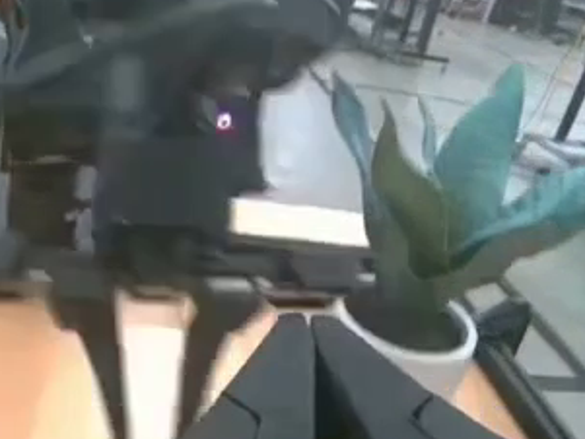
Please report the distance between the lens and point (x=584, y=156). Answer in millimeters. about 4010 millimetres
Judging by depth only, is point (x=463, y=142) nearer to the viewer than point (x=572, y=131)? yes
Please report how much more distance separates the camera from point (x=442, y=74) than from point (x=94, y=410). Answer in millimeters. about 4698 millimetres
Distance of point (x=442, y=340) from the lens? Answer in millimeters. about 411 millimetres
